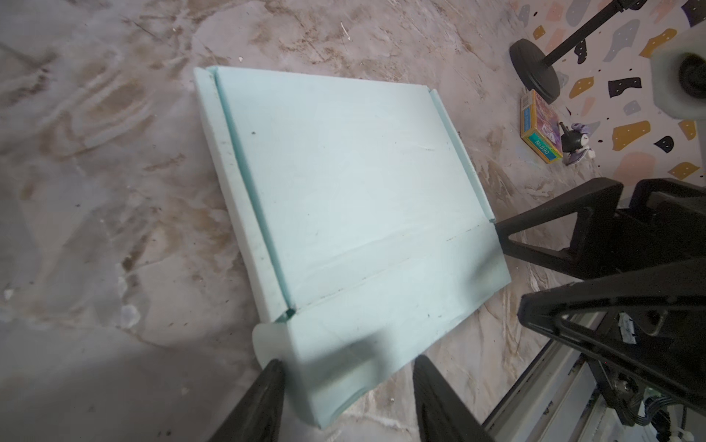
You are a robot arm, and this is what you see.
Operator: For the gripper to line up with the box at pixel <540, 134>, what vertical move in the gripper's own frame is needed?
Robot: Up 5.0 centimeters
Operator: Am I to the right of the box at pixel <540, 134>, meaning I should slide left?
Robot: No
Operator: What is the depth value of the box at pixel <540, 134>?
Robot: 32.3 centimeters
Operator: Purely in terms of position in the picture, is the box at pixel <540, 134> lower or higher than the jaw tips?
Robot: Higher
